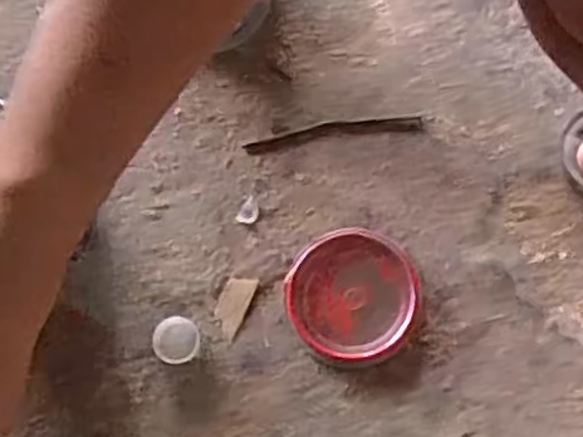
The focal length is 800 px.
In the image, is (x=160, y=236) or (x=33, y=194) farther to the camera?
(x=160, y=236)

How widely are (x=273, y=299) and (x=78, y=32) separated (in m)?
0.354

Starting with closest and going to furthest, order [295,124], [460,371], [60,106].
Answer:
[60,106], [460,371], [295,124]

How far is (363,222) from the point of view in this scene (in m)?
0.631

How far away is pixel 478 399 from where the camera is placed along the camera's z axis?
0.594 meters

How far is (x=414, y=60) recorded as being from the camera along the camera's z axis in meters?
0.673

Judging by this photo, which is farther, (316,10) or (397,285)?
(316,10)

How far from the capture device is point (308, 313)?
613 millimetres

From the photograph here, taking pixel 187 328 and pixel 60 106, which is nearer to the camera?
pixel 60 106

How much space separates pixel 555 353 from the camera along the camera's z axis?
1.961 feet

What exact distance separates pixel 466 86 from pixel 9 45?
1.262 feet

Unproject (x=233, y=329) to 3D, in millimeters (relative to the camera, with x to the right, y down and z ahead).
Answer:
(-45, 85, 616)

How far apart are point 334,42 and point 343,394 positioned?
295 millimetres

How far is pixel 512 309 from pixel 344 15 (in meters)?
0.284

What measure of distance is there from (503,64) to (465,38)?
0.039m

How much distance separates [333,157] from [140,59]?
0.350 m

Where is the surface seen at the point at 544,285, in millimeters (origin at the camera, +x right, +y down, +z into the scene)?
(198, 53, 619)

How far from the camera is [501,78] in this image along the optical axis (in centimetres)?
66.6

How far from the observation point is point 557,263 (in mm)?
625

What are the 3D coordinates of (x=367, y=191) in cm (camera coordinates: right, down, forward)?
(6.1, -2.2, 63.8)

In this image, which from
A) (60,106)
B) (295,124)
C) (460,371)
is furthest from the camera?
(295,124)

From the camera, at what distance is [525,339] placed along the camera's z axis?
0.600 m

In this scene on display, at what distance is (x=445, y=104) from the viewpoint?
65.9cm
